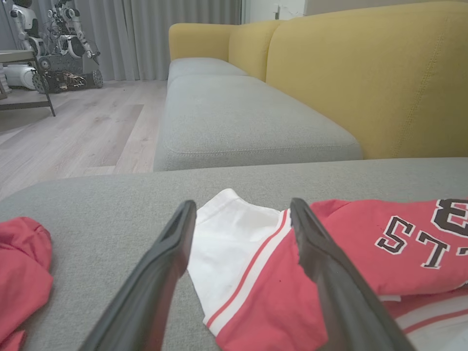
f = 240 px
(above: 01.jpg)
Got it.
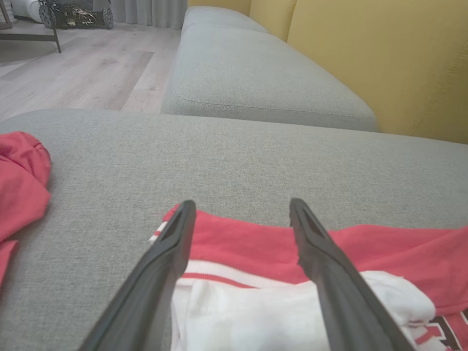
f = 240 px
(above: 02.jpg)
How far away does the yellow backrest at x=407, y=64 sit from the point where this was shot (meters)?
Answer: 0.592 m
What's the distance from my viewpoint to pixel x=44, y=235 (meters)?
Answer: 0.176 m
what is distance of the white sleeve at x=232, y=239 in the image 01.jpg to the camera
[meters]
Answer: 0.231 m
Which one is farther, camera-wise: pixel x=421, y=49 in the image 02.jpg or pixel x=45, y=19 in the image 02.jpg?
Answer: pixel x=45, y=19 in the image 02.jpg
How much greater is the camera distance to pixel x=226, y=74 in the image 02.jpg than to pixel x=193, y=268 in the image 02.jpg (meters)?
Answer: 0.469 m
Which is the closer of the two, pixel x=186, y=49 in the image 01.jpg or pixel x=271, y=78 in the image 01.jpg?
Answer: pixel x=271, y=78 in the image 01.jpg
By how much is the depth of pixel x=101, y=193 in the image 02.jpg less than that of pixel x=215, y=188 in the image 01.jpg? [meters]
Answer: 0.127 m
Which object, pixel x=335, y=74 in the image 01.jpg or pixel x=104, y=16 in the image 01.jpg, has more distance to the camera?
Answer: pixel x=104, y=16 in the image 01.jpg
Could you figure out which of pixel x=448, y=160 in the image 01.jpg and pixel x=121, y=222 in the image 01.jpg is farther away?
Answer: pixel x=448, y=160 in the image 01.jpg
